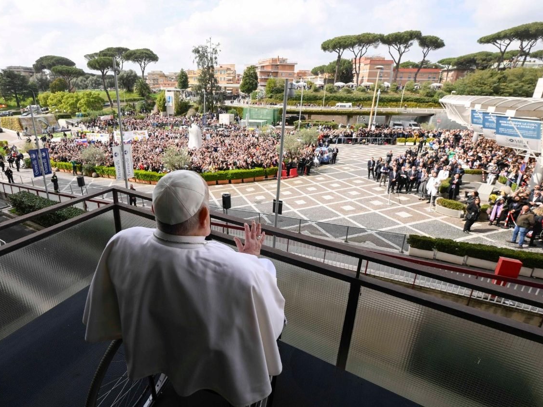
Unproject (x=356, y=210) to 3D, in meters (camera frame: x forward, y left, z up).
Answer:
(13.61, -3.79, -0.29)

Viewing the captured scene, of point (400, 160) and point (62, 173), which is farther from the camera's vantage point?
point (62, 173)

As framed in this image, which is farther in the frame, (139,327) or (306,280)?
(306,280)

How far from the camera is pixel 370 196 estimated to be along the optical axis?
15401mm

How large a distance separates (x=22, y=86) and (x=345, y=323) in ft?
281

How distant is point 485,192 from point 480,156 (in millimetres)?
6679

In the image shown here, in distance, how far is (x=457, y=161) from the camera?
646 inches

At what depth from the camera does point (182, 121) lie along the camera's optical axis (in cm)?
4675

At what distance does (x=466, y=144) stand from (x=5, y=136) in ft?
193

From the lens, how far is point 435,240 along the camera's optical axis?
897cm

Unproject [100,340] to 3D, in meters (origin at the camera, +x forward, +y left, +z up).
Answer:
(1.48, 0.84, -0.67)

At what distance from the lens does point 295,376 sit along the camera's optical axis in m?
2.41

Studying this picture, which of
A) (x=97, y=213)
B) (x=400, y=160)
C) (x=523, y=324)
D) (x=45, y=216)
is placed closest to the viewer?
(x=523, y=324)

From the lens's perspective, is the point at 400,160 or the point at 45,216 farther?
the point at 400,160

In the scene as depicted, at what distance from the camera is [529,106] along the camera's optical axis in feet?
47.2

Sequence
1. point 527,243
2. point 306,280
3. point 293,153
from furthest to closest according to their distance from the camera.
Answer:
point 293,153
point 527,243
point 306,280

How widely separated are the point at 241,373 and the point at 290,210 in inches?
488

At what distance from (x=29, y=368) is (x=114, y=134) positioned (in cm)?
3317

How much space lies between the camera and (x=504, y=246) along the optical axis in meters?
10.2

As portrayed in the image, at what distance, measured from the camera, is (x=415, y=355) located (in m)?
2.05

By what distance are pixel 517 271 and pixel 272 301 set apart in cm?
777

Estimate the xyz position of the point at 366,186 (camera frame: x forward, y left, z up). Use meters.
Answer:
(17.07, -5.29, 0.93)

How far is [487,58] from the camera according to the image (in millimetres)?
74300
